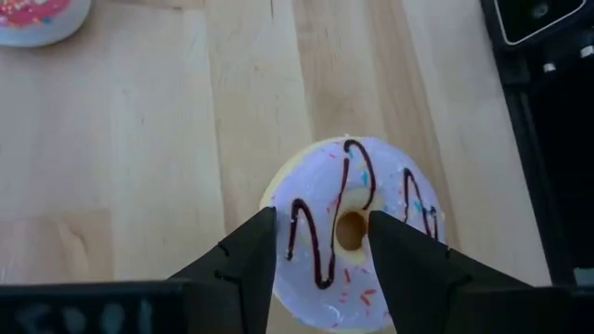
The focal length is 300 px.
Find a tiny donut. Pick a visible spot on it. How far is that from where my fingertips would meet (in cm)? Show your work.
Where the fingertips would meet: at (327, 222), depth ≈ 11.0 cm
Tiny donut: at (351, 176), depth ≈ 11.8 cm
Forward = object depth - fingertip depth = 11.8 - 11.0 = 0.8 cm
Right of the fingertips ≈ 1.0 cm
Down from the fingertips ≈ -1.6 cm
Distance = √(forward² + right² + down²) = √(0.8² + 1.0² + (-1.6)²) = 2.0 cm
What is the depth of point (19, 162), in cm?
11.2
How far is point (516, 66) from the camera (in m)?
0.20
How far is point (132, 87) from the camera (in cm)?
12.9
